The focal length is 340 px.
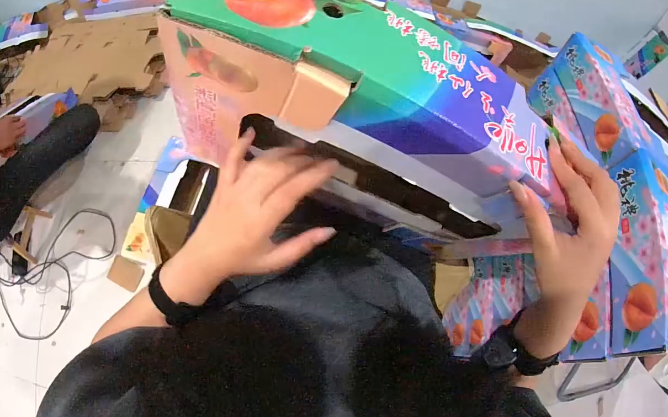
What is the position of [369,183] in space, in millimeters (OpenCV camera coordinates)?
(48, -35, 458)

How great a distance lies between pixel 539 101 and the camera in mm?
543

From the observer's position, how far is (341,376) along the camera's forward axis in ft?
0.740

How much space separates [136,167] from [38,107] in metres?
0.426

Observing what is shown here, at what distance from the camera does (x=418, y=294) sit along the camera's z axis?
1.480ft

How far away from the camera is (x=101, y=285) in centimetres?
79.0

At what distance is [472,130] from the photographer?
0.211 metres

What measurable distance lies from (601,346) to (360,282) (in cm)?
35.2

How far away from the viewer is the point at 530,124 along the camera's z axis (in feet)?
0.776

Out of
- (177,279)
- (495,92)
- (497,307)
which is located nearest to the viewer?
(495,92)

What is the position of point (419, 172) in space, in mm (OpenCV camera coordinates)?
(71, -31, 273)

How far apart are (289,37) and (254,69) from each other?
0.102 feet

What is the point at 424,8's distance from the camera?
1.148 m

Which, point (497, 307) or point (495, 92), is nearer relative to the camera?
point (495, 92)

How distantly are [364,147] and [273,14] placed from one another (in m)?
0.126

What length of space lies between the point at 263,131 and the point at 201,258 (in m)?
0.132

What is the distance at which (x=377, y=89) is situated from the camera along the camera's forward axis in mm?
195

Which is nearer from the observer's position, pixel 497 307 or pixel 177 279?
pixel 177 279

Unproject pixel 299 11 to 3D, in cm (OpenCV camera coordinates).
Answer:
(-1.7, -12.4, 18.5)

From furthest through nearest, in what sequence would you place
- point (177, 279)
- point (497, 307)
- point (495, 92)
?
point (497, 307) → point (177, 279) → point (495, 92)

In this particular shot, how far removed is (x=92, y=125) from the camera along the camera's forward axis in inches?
33.99

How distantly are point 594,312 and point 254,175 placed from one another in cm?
45.7
